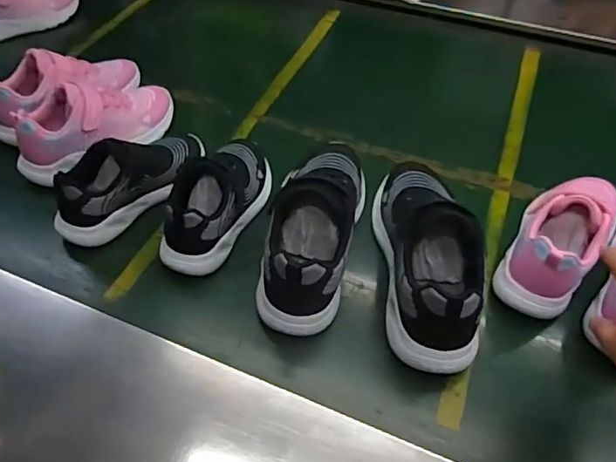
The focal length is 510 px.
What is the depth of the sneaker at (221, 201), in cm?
57.5
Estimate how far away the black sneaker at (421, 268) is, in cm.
51.3
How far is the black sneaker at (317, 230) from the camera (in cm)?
53.6
